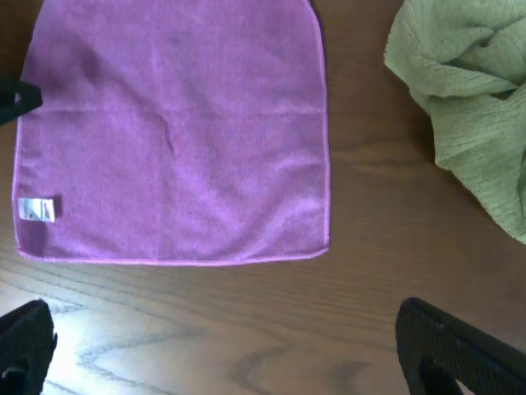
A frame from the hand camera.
Considering the green towel at <479, 53> and the cloth at <172, 149>, the object farther from the gripper's fingertips is the green towel.
The green towel at <479, 53>, compared to the small white tag, appears on the right side in the image.
For the small white tag versus the green towel at <479, 53> in the camera frame, the vertical direction is down.
